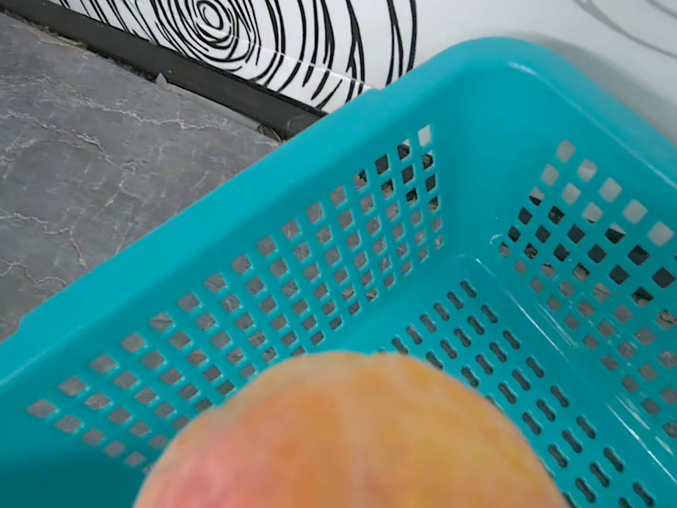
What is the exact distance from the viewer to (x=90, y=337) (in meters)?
0.160

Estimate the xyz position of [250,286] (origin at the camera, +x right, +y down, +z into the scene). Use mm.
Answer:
(-33, 11, 193)

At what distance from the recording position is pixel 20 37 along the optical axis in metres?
0.366

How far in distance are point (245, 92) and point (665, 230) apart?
272 mm

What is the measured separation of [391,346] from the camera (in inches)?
9.69

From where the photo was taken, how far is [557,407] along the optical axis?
22.8 centimetres

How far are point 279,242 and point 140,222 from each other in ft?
0.486

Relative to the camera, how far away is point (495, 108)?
18.8 centimetres

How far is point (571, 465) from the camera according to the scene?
0.219m

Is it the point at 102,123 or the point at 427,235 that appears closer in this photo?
the point at 427,235

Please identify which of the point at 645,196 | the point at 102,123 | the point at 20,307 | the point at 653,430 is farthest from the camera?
the point at 102,123

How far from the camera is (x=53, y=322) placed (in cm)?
15.8

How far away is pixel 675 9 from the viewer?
18.8 cm

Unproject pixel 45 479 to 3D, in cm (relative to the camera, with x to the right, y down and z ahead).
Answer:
(-10.1, 7.1, 18.4)

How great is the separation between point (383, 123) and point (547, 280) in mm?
108

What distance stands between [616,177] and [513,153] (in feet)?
0.141

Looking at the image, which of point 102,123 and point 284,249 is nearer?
point 284,249
